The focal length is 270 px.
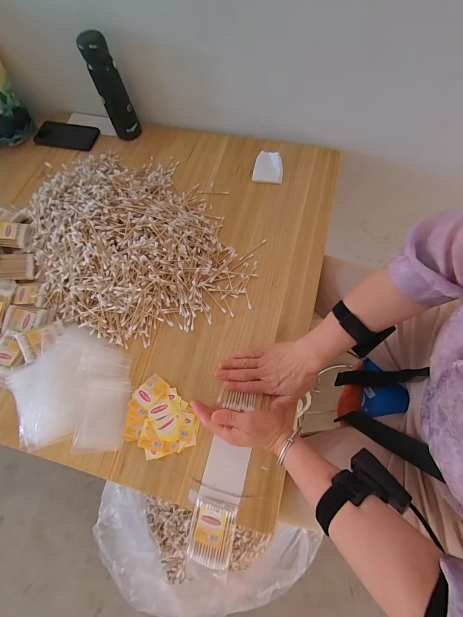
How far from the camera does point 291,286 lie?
507mm

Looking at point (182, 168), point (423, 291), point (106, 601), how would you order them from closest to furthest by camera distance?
point (423, 291) → point (182, 168) → point (106, 601)

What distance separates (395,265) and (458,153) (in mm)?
459

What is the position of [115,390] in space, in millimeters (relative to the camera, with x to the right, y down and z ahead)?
(-189, 134, 442)

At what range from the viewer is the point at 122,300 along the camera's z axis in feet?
1.60

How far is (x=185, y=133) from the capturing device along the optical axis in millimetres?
610

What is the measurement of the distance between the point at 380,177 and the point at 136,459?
0.76 meters

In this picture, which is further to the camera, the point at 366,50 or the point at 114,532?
the point at 114,532

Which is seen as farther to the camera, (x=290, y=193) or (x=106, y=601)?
(x=106, y=601)

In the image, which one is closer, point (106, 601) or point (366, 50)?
point (366, 50)

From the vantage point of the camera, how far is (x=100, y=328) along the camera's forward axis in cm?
48.0

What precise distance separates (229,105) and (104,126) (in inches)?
12.71

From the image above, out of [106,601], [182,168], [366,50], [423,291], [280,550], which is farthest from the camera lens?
[106,601]

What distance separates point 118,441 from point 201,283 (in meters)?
0.30

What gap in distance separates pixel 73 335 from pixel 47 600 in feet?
2.82

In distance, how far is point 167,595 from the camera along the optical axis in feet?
1.97

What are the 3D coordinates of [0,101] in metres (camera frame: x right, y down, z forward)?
(-0.501, -0.450, 0.586)

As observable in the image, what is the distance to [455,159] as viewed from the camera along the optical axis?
0.58 meters

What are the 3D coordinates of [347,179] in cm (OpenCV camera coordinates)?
(27.7, -30.9, 64.7)

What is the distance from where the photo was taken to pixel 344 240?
2.664 feet

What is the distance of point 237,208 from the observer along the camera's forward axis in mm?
555

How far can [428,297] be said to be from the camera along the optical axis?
1.028 feet

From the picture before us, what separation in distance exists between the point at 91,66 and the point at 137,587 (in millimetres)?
1061
